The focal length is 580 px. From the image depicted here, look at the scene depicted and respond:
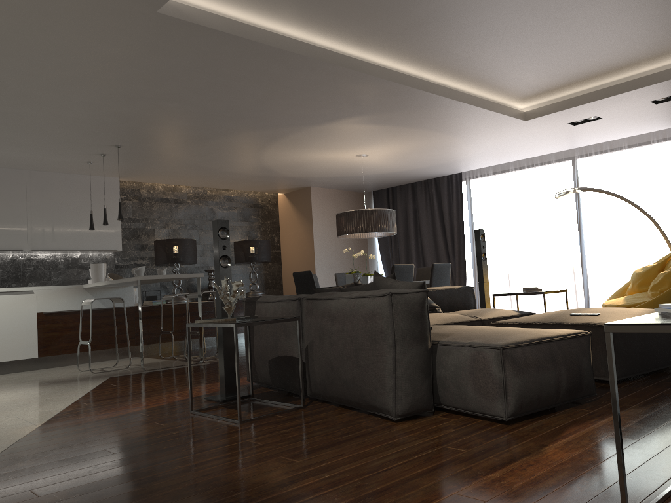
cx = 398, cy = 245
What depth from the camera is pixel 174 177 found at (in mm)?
8374

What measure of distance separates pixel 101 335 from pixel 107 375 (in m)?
1.77

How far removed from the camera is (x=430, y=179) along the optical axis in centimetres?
1017

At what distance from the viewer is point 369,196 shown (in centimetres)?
1091

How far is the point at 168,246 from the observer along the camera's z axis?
8.35 m

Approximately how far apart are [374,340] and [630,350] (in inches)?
67.1

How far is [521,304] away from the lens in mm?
9252

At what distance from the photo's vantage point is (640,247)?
26.6 feet

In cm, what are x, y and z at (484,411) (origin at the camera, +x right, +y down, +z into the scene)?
(43, 83, 289)

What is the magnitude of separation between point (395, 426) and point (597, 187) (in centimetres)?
658

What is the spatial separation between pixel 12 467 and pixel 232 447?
99 cm

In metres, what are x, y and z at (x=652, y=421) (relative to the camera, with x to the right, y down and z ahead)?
(1.18, 0.82, 2.68)

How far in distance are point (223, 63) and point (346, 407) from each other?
2758 mm

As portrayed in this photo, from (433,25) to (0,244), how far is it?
6.00m

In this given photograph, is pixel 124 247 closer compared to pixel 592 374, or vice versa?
pixel 592 374

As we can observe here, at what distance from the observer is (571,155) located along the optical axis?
28.8 feet

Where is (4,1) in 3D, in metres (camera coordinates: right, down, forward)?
(-2.28, -1.41, 3.33)

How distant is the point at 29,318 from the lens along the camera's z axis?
22.6 ft

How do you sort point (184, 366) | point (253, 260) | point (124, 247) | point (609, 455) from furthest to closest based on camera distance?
1. point (253, 260)
2. point (124, 247)
3. point (184, 366)
4. point (609, 455)

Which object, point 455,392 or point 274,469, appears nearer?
point 274,469

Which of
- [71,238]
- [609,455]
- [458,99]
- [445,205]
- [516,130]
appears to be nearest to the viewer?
[609,455]

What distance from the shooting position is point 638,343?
3724 mm

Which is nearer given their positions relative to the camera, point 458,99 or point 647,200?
point 458,99
